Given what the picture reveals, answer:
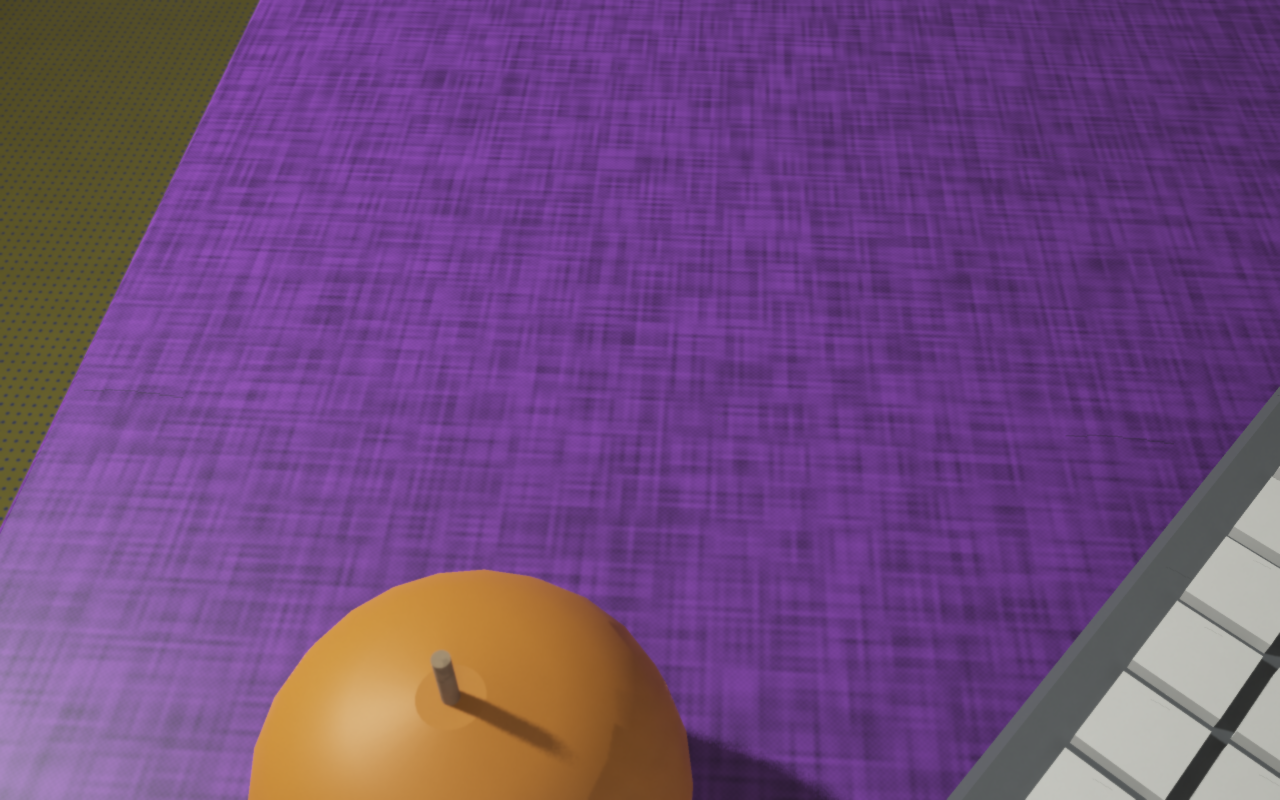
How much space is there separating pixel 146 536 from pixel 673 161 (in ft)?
0.533

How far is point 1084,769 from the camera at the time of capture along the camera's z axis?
0.634ft

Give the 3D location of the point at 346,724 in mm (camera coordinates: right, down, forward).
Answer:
(-38, 42, 155)

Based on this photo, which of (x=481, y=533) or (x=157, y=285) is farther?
(x=157, y=285)

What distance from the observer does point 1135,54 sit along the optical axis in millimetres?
352

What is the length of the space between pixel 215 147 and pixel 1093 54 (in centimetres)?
25.3

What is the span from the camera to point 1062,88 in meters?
0.341

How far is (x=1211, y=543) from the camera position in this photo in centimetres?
22.5

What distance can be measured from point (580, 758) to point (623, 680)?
0.048ft

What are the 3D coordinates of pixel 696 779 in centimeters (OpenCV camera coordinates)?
(1.0, 6.7, 21.0)

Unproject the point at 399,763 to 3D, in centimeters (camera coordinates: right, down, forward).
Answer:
(-3.0, 4.6, 15.1)

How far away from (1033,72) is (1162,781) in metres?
0.222

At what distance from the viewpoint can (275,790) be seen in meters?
0.158

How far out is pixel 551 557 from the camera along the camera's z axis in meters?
0.240

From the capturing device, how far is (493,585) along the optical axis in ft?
0.567

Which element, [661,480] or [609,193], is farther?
[609,193]

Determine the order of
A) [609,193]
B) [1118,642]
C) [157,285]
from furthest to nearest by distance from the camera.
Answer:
[609,193] > [157,285] > [1118,642]

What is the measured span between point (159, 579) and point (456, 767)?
0.113m

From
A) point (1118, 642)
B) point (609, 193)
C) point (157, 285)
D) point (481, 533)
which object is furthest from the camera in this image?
point (609, 193)

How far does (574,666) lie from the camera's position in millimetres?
162

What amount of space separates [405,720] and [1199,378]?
0.657 ft

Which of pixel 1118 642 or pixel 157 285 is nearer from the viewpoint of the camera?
pixel 1118 642

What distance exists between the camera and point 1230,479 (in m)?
0.234
